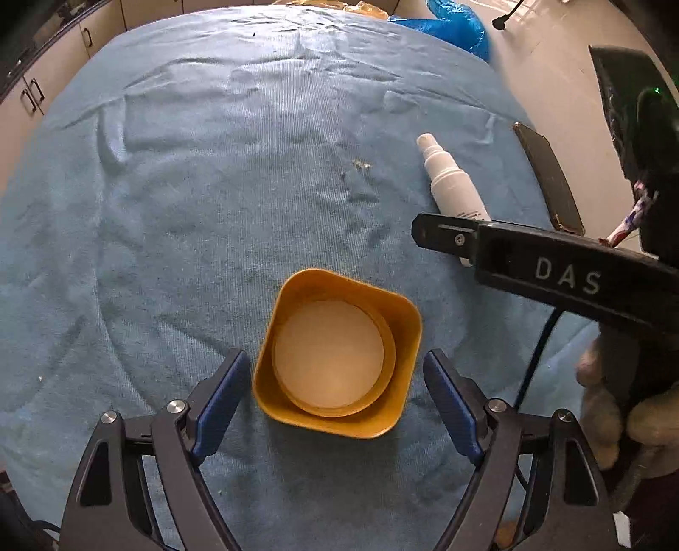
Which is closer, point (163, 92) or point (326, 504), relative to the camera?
point (326, 504)

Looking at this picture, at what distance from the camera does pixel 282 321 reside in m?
0.114

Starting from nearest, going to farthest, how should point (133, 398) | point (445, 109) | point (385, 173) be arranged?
point (133, 398)
point (385, 173)
point (445, 109)

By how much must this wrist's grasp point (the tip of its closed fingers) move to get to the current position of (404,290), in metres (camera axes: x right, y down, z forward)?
(0.038, -0.030, 0.015)

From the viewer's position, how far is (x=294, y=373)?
11.0 cm

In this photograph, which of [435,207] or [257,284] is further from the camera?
[435,207]

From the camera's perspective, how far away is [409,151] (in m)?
0.175

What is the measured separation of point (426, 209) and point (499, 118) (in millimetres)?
234

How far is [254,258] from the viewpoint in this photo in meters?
0.130

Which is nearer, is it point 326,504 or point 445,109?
point 326,504

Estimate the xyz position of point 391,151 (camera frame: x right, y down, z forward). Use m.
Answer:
(0.040, -0.096, 0.171)

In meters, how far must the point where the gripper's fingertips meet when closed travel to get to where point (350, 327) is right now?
0.020

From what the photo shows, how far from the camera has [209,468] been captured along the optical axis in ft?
0.319

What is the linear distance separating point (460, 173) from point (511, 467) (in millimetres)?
160

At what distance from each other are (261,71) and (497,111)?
29.3cm

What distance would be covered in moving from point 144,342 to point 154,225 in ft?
0.215

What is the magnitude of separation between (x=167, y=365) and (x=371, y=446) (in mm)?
114

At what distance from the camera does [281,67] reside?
17.4 centimetres

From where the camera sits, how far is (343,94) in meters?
0.177

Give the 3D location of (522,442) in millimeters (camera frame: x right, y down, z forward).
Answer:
(54, 47, 51)

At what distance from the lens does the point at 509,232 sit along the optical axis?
0.063 meters

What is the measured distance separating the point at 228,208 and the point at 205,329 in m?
0.067

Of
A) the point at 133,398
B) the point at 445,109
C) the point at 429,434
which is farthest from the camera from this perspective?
the point at 445,109

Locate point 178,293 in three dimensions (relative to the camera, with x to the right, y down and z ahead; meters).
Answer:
(-0.082, 0.006, 0.116)

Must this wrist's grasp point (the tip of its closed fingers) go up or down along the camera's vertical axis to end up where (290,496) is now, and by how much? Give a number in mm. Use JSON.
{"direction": "down", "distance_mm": 79}

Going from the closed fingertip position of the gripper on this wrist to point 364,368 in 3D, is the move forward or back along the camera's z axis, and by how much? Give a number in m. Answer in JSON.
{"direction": "back", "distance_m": 0.019}

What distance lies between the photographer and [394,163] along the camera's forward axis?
0.551ft
